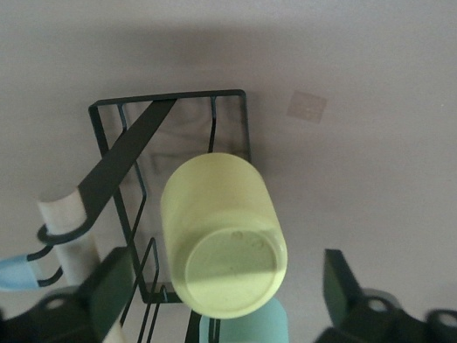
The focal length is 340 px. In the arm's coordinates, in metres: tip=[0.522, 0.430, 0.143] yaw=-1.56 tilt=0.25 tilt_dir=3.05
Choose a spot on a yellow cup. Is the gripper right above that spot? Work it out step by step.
Yellow cup: pixel (221, 238)
Going straight down, the gripper lands at: (231, 257)
Gap right in the image ≈ -0.004 m
Gap up in the image ≈ 0.012 m
Image right, in the arm's axes = (cos(yaw), sin(yaw)) = (cos(-1.56), sin(-1.56)) = (0.011, -1.000)
Image up, in the arm's axes = (-sin(yaw), cos(yaw)) = (1.000, 0.011)
Move = gap right × image right + gap up × image up = -0.004 × (0.011, -1.000) + 0.012 × (1.000, 0.011) = (0.012, 0.004) m
Target = tip + move = (0.522, 0.430) + (0.012, 0.004) = (0.534, 0.434) m
Length of the move = √(0.012² + 0.004²) = 0.013 m
Lined up (within 0.02 m)? 0.013 < 0.02, so yes
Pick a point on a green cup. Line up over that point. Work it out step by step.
Green cup: pixel (245, 328)
Going straight down, the gripper lands at: (231, 257)
Gap right in the image ≈ 0.003 m
Gap up in the image ≈ -0.107 m
Image right, in the arm's axes = (cos(yaw), sin(yaw)) = (cos(-1.56), sin(-1.56)) = (0.011, -1.000)
Image up, in the arm's axes = (-sin(yaw), cos(yaw)) = (1.000, 0.011)
Move = gap right × image right + gap up × image up = 0.003 × (0.011, -1.000) + (-0.107) × (1.000, 0.011) = (-0.107, -0.004) m
Target = tip + move = (0.522, 0.430) + (-0.107, -0.004) = (0.415, 0.426) m
Length of the move = √((-0.107)² + (-0.004)²) = 0.107 m
Lined up before the move (within 0.02 m)? 0.107 ≥ 0.02, so no
